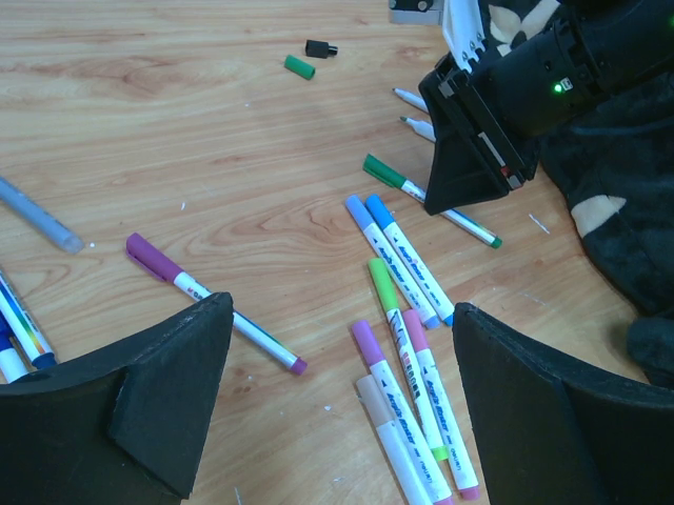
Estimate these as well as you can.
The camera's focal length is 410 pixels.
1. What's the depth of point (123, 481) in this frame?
Approximately 7.9 centimetres.
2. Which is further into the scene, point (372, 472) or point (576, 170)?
The more distant is point (576, 170).
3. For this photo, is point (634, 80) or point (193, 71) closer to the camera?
Point (634, 80) is closer to the camera.
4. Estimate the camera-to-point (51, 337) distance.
It's 23.1 centimetres away.
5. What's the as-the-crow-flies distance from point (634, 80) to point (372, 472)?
The distance is about 26.8 centimetres.
